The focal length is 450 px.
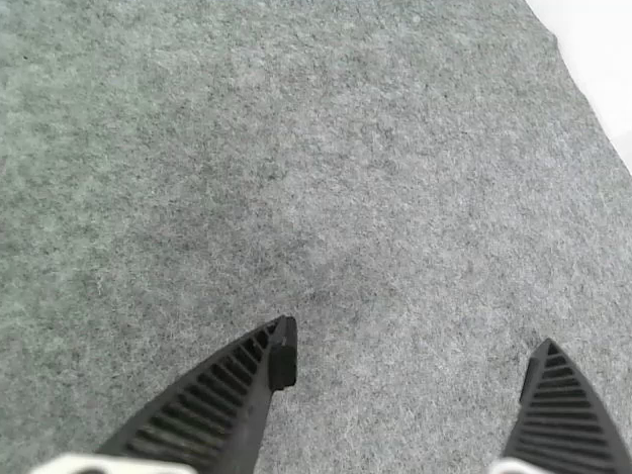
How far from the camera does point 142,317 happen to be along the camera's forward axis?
17.5cm

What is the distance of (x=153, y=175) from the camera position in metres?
0.195

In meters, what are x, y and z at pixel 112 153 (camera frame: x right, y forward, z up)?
(-0.084, 0.191, 0.035)

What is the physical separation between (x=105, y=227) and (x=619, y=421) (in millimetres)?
285

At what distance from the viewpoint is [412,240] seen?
238mm

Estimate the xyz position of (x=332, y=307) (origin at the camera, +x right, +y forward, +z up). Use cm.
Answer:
(0.7, 20.7, -3.2)

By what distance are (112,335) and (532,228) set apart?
0.772ft

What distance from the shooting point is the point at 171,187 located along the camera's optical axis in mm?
196

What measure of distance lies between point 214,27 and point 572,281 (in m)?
0.249

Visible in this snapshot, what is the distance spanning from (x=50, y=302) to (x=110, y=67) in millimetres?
106

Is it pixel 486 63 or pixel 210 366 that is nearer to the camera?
pixel 210 366

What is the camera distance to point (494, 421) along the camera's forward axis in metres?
0.222

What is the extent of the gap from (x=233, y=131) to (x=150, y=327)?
0.097 meters

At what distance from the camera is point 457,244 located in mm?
249

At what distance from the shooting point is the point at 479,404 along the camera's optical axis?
8.73 inches

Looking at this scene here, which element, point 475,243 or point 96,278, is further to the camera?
point 475,243

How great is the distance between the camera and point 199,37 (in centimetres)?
22.7

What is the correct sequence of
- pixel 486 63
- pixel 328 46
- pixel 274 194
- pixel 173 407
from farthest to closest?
pixel 486 63 > pixel 328 46 > pixel 274 194 > pixel 173 407

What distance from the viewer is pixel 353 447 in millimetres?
190

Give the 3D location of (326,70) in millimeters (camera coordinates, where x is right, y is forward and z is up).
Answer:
(6, 252, 92)

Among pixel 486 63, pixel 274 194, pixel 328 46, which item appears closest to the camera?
pixel 274 194

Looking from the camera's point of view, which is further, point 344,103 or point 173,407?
point 344,103

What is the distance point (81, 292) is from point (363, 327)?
0.118m
